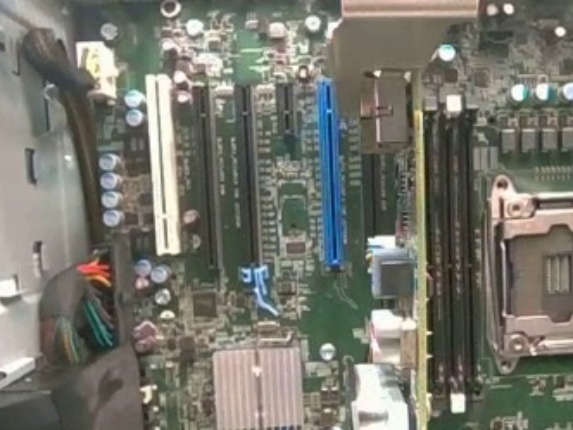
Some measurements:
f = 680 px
Which one is closer up, the spot at pixel [308, 18] or the spot at pixel [92, 417]?
a) the spot at pixel [308, 18]
b) the spot at pixel [92, 417]
b
how far is the motherboard @ [268, 285] from the spot at pixel [52, 18] in real life
a) 16 cm
b) 10 cm
a
Distance of the spot at pixel [113, 25] from the lens?
a) 13 cm
b) 57 cm
c) 22 cm
d) 35 cm
d
Is the motherboard @ [268, 285] more distant from the camera than 20 cm?
a) No
b) Yes
b
What's the camera depth reading for the spot at pixel [327, 88]?
a) 73 cm
b) 34 cm
c) 50 cm
b
How far is the spot at pixel [173, 190] from where the picture was taken?
a) 34 cm
b) 19 cm
a
